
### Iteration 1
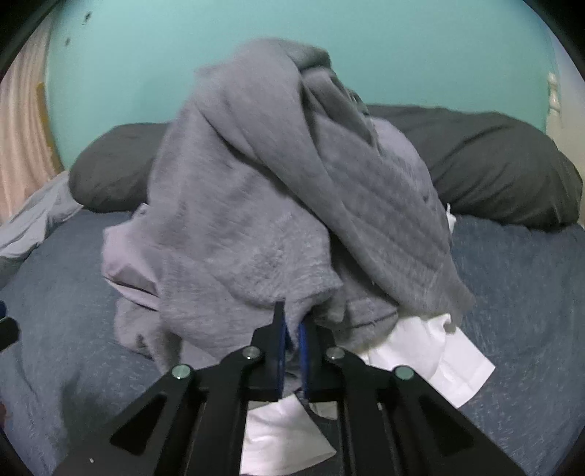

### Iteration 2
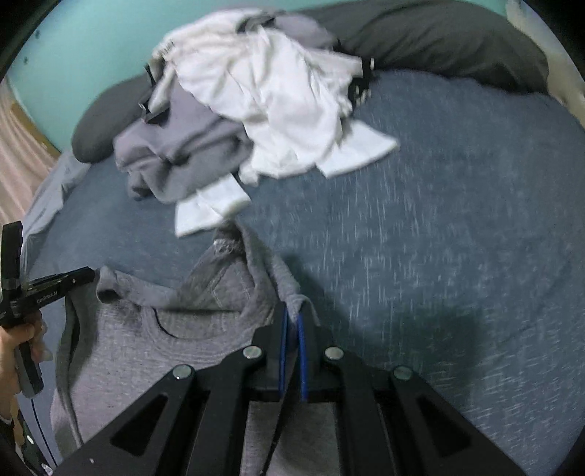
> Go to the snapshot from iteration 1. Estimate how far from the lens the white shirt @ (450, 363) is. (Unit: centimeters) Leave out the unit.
17.0
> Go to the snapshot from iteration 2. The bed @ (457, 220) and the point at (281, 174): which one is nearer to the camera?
bed @ (457, 220)
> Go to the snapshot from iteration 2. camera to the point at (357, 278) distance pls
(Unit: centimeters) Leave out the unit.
17.6
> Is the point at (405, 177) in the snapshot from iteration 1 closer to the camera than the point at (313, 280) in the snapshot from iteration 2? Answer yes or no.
Yes.
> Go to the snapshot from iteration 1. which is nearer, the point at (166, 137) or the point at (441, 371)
point at (441, 371)
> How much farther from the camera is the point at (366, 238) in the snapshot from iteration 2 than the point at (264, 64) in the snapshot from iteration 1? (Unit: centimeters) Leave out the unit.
7.6
